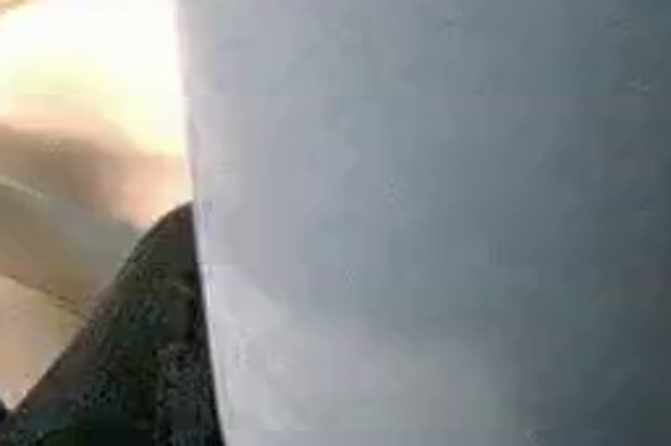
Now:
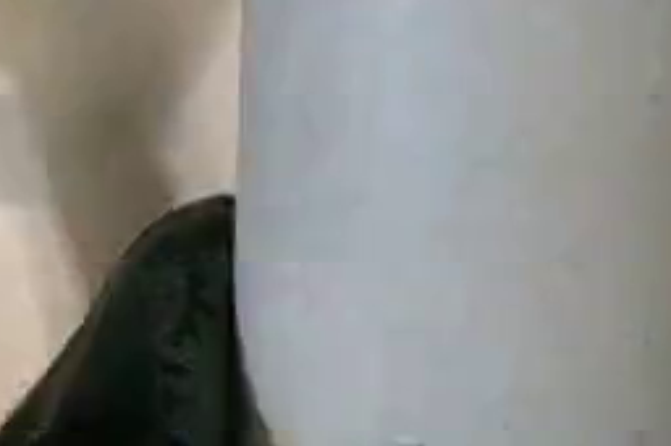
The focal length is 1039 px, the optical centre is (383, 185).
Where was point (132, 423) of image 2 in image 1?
on the gripper
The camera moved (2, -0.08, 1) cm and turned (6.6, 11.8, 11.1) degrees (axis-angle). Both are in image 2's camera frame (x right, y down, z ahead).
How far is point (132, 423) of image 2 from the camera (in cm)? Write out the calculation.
Same point in image 1: it moves with the camera, so can't triangulate
Estimated depth ≈ 7.2 cm
